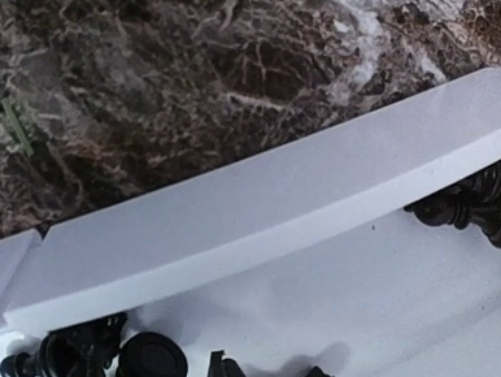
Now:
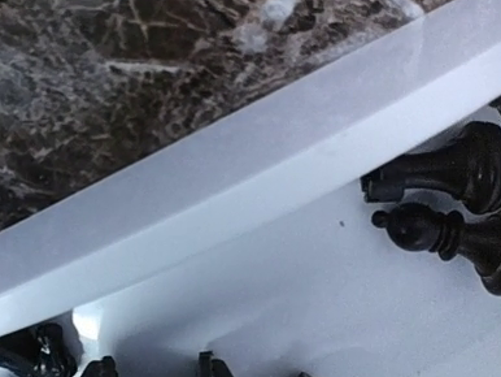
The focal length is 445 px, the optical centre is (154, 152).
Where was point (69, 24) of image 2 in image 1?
[203, 54]
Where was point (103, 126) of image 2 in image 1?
[214, 145]
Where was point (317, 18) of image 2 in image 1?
[386, 87]
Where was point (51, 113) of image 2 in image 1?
[172, 127]
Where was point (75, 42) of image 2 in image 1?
[206, 71]
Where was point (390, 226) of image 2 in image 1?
moved
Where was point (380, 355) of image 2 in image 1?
[386, 351]
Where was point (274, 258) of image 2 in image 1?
[329, 264]
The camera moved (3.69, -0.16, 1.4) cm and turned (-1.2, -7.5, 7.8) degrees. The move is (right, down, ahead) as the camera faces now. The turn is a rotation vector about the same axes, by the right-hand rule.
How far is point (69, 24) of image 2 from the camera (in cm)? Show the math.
Same point in image 1: (203, 54)
Lens distortion: too large to triangulate
Estimated depth ≈ 8.2 cm
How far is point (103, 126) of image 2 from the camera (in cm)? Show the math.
Same point in image 1: (214, 145)
Lens distortion: small
With the camera's turn undone = (214, 145) rotated by (1.2, 7.5, -7.8) degrees = (272, 123)
Disparity in x = 272 - 103 = 169 px
Pixels from centre = 272 - 154 = 118 px
Depth = (focal length × move right - pixels from centre × move ahead) / disparity = (445 × 3.69 - 118 × 1.4) / 169 = (1642.05 - 165.2) / 169 = 1476.85 / 169 = 8.7 cm
